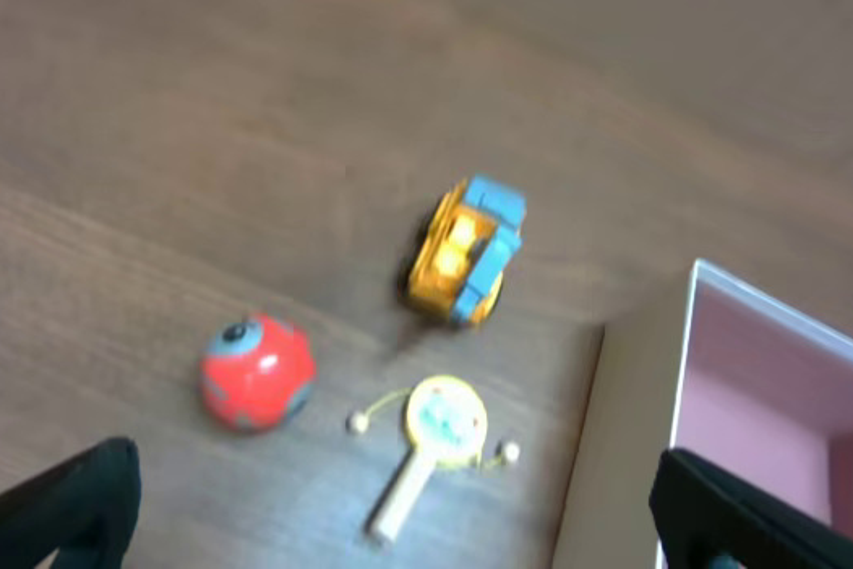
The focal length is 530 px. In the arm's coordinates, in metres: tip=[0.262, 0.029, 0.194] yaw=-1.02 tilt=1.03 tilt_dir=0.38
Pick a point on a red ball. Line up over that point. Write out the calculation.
Red ball: pixel (258, 363)
Where the gripper would land: (287, 549)
Gap right in the picture ≈ -0.028 m
Gap up in the picture ≈ 0.077 m
Picture right, in the arm's axes = (cos(yaw), sin(yaw)) = (cos(-1.02), sin(-1.02)) = (0.523, -0.852)
Picture up, in the arm's axes = (-sin(yaw), cos(yaw)) = (0.852, 0.523)
Move = gap right · picture right + gap up · picture up = -0.028 · (0.523, -0.852) + 0.077 · (0.852, 0.523) = (0.051, 0.064) m
New position = tip + move = (0.262, 0.029) + (0.051, 0.064) = (0.313, 0.093) m
Length of the move = √(0.051² + 0.064²) = 0.082 m
Lined up before the move (within 0.02 m)? 0.082 ≥ 0.02, so no
